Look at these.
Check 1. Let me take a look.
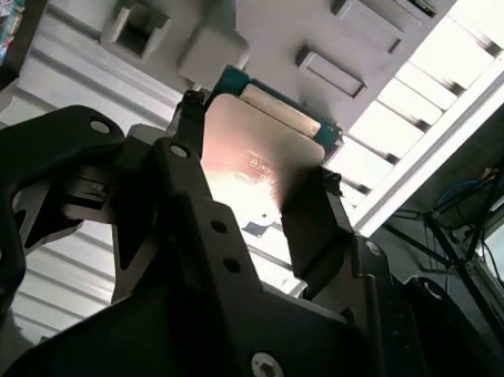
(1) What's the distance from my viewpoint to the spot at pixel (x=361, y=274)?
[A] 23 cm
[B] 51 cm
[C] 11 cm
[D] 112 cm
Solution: C
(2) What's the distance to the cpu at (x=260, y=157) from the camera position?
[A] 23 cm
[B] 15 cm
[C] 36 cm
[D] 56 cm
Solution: B
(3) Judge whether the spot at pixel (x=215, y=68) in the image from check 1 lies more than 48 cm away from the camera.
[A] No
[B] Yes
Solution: A
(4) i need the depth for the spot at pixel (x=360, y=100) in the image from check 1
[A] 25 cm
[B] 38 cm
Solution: B
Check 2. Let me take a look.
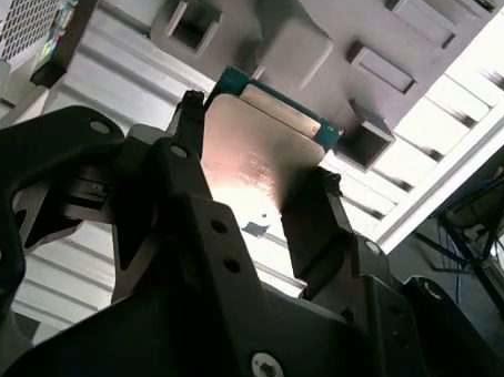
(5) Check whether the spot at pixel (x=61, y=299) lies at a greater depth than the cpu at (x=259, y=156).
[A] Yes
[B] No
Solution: A
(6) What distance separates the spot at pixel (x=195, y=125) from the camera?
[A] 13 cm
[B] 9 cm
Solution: A
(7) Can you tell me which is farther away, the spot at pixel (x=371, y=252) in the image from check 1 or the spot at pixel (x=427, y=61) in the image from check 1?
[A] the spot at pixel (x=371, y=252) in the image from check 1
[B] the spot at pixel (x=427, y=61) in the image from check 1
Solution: B
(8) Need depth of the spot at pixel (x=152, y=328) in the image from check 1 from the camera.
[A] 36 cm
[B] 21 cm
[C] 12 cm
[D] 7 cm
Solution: D
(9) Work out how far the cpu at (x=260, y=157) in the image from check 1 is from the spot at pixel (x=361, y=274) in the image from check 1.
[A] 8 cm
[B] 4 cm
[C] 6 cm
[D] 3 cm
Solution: C
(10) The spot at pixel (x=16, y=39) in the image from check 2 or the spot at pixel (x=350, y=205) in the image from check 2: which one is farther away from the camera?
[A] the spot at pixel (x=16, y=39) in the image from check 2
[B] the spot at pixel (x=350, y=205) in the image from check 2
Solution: B
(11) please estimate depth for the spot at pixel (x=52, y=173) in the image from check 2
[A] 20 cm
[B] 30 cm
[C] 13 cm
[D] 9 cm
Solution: D
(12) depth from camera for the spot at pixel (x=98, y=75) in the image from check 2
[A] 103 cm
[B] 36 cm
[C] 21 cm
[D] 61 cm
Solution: B
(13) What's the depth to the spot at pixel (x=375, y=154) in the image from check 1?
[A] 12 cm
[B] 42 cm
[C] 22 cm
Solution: B
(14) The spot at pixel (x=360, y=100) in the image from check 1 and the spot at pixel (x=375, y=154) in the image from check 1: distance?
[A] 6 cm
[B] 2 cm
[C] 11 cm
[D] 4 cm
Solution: A
